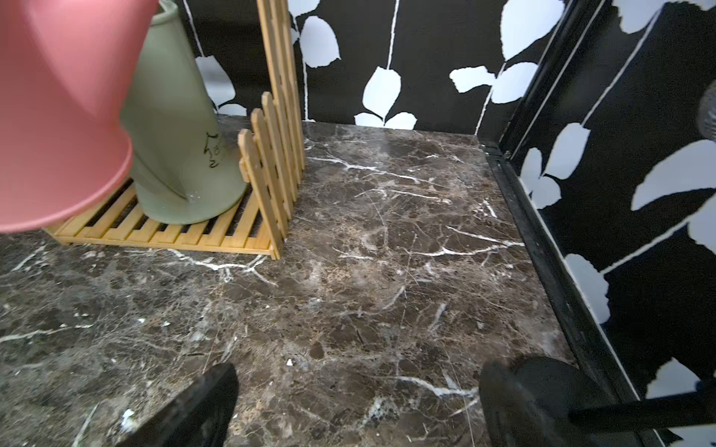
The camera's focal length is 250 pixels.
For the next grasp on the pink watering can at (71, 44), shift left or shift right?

left

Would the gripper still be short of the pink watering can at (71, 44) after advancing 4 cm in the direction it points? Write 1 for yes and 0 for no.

1

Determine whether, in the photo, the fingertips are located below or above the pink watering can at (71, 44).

below

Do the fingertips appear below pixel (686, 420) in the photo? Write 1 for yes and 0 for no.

0

